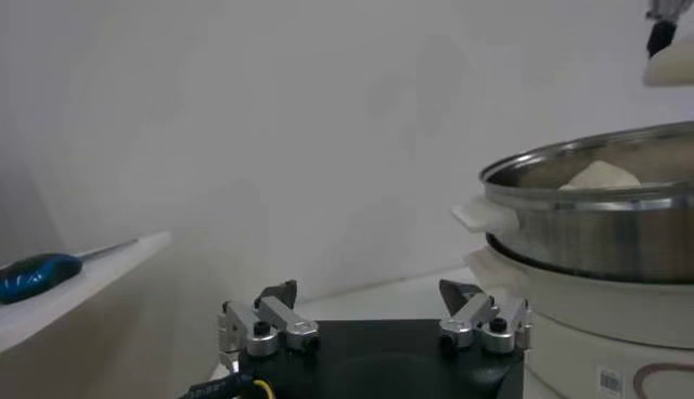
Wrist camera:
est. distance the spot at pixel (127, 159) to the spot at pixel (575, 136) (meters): 0.811
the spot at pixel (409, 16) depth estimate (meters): 0.604
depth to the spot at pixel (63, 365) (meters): 0.703
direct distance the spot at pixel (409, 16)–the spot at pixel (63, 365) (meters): 0.935
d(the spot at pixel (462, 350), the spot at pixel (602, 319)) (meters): 0.203
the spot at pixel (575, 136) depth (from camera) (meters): 0.646
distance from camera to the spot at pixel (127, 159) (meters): 0.632
